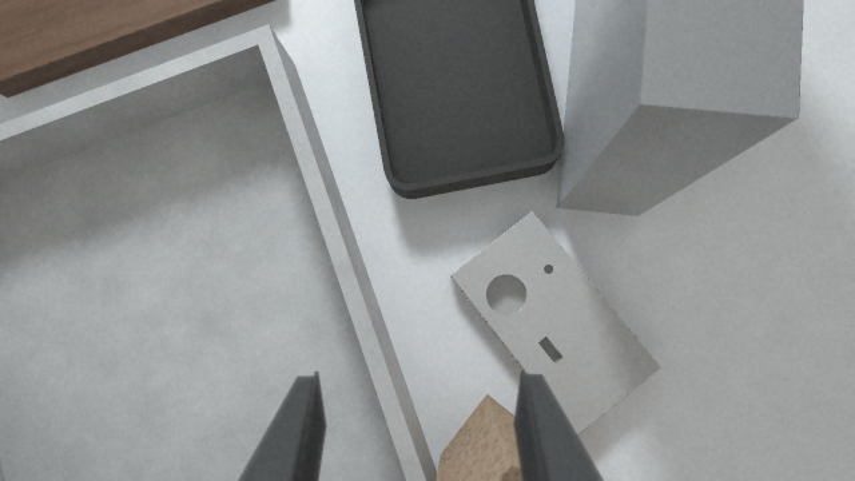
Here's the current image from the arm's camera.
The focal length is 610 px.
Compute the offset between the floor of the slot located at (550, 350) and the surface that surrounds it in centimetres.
0.8
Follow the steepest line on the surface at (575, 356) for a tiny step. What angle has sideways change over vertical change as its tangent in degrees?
90
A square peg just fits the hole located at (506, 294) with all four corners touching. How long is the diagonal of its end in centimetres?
2.3
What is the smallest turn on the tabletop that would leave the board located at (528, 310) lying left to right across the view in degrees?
52
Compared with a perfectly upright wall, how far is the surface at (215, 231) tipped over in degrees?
90
